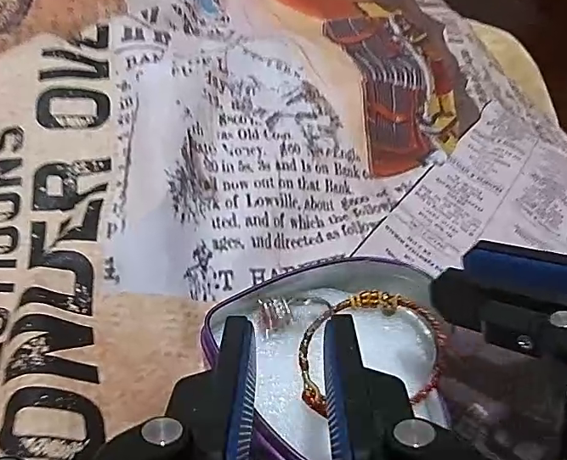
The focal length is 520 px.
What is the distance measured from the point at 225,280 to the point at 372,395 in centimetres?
15.4

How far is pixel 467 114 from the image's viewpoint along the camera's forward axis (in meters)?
0.356

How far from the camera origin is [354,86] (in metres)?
0.330

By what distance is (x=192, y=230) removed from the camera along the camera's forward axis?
24.2 centimetres

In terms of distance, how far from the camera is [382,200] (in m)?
0.282

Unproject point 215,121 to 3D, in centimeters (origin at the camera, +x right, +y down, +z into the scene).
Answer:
(-3.7, -5.9, 28.0)

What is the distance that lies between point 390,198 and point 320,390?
13.1cm

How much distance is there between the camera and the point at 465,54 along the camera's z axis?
414 millimetres

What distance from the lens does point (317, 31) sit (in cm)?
46.1

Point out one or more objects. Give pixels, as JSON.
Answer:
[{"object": "gold-and-red bangle", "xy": [361, 333]}]

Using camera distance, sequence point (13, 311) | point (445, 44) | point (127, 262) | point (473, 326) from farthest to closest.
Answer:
point (445, 44), point (127, 262), point (13, 311), point (473, 326)

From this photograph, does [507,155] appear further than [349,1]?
No

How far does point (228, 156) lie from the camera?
272 mm

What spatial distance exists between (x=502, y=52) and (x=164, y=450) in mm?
537

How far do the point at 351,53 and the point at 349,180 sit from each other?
144mm

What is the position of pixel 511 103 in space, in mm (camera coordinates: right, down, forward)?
(184, -101, 385)

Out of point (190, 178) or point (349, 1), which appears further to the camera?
point (349, 1)

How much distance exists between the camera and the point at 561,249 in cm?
26.7
